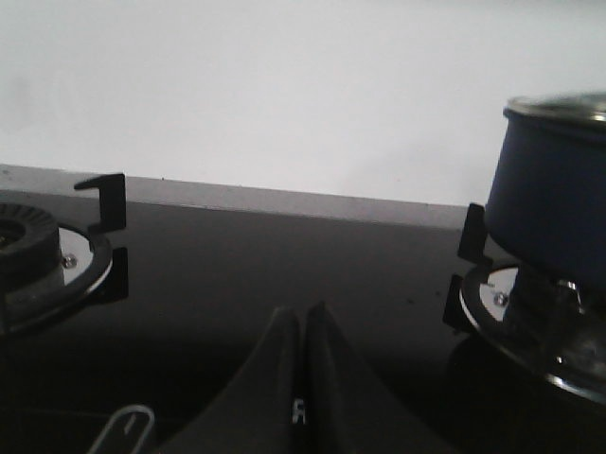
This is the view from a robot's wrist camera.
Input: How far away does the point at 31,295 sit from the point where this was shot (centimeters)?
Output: I'd say 30.0 cm.
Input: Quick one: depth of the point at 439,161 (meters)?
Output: 0.562 m or so.
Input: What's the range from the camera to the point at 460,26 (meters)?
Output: 0.510 m.
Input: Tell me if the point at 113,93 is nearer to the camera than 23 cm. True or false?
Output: false
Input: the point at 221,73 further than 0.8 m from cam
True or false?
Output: false
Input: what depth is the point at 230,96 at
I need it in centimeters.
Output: 53.2 cm from the camera.
